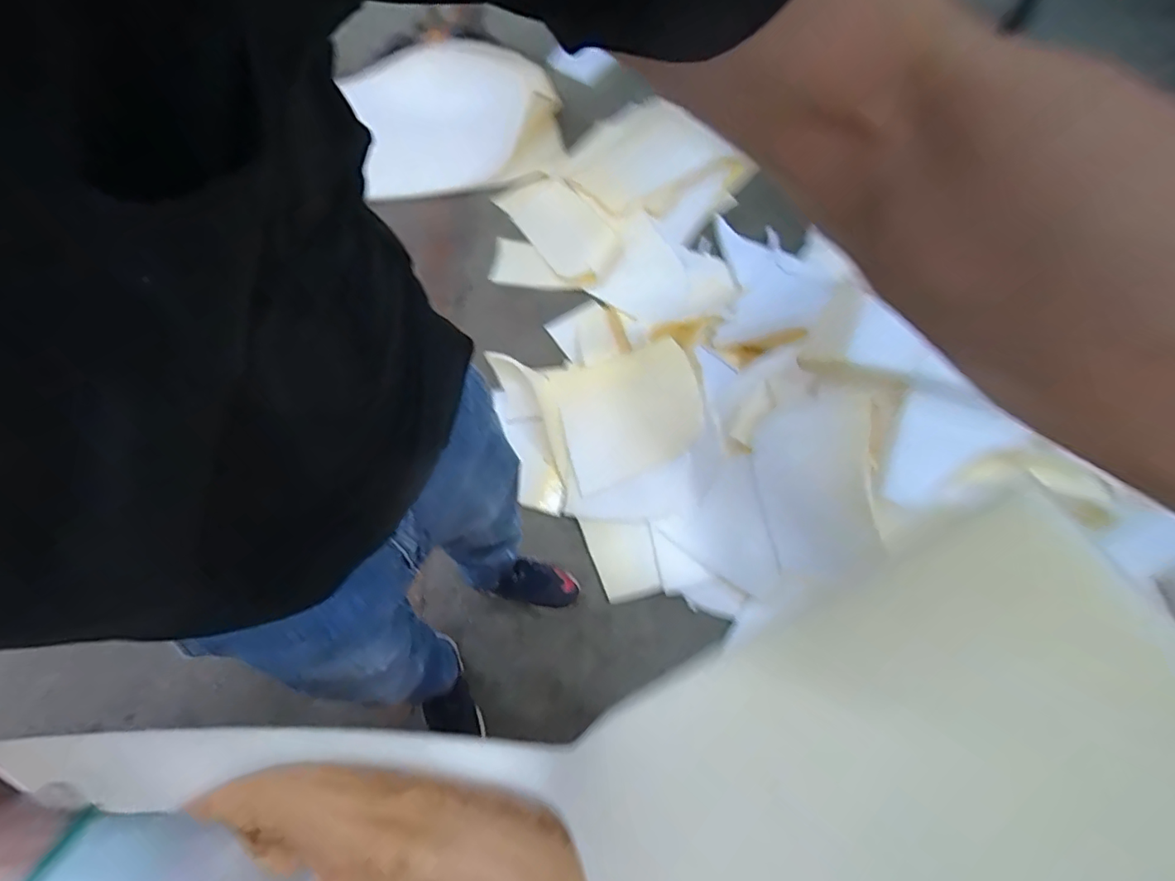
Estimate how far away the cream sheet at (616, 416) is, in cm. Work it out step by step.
Endpoints: (563, 435), (702, 394)
True size ≈ 35.5 cm
Apparent size = sqrt((702 - 563)^2 + (435 - 394)^2) = 145 px
Focal length ≈ 550 px
Distance from the camera = focal length * true size / apparent size = 550 * 35.5 / 145 = 134.7 cm
